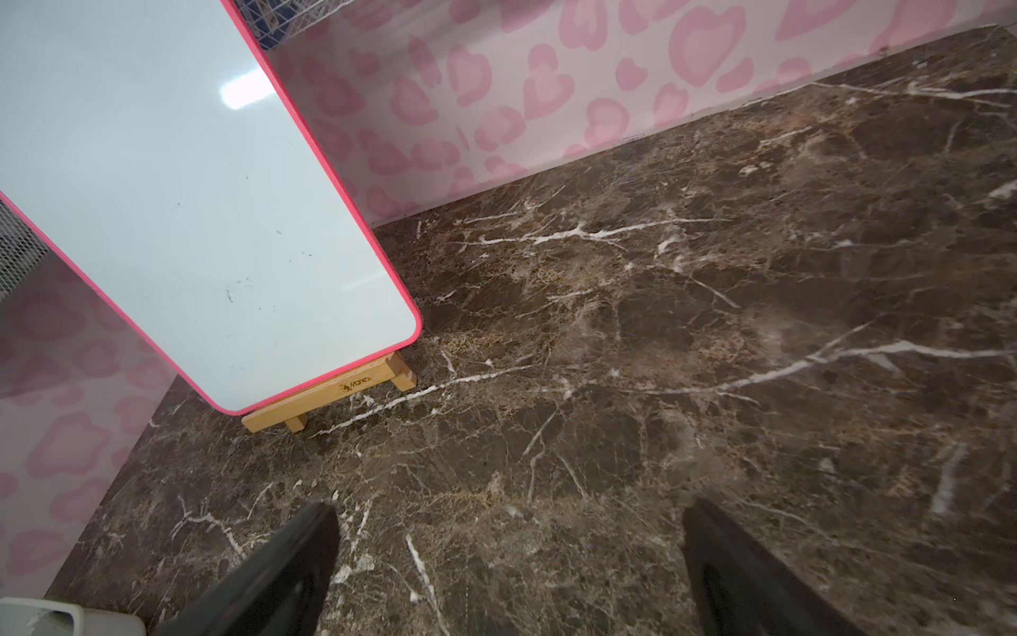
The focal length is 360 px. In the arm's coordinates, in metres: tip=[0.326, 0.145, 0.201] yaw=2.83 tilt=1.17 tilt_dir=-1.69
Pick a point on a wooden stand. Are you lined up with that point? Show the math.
Wooden stand: at (383, 369)
Going straight down, the gripper lands at: (625, 581)
Error right in the picture ≈ -0.186 m
Error up in the picture ≈ 0.156 m
Picture right, in the arm's axes = (cos(yaw), sin(yaw)) = (cos(2.83), sin(2.83)) = (-0.952, 0.307)
Picture up, in the arm's axes = (-sin(yaw), cos(yaw)) = (-0.307, -0.952)
Move = error right * picture right + error up * picture up = -0.186 * (-0.952, 0.307) + 0.156 * (-0.307, -0.952) = (0.129, -0.206) m
Goal = tip + move = (0.326, 0.145) + (0.129, -0.206) = (0.455, -0.061) m
Distance to move = sqrt(0.129^2 + (-0.206)^2) = 0.243 m
Lined up (within 0.02 m)? 0.243 >= 0.02, so no
